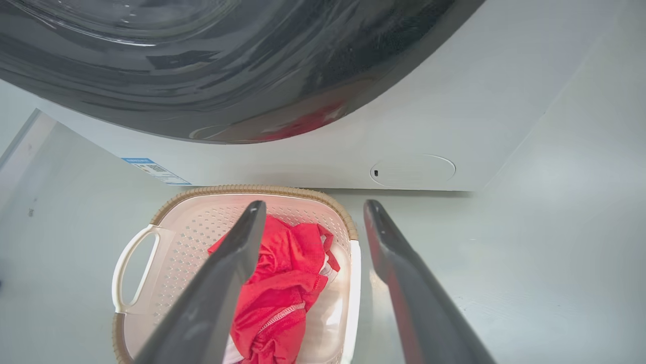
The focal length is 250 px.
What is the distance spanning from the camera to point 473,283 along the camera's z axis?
348 millimetres

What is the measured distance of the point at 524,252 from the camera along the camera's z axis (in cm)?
34.6

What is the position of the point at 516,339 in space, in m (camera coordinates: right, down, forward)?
(0.245, 0.176, 0.305)

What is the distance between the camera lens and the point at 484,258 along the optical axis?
358 millimetres

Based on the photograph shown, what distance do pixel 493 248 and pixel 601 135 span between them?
0.270 metres

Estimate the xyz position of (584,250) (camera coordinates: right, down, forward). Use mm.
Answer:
(356, 68, 324)

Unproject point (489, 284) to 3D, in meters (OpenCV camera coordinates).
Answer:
(0.231, 0.117, 0.341)

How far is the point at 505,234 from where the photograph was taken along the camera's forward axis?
1.193ft

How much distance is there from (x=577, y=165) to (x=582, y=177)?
22 mm

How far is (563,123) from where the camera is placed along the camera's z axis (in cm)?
40.9

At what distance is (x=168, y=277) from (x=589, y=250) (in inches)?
22.40

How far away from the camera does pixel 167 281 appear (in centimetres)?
32.6

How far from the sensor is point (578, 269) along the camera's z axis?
0.317m

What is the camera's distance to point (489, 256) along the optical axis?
0.357 meters

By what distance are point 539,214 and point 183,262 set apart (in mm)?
522

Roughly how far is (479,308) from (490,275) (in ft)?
0.163

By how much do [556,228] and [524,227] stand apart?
0.136 feet

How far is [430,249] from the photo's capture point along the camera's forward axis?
381 millimetres
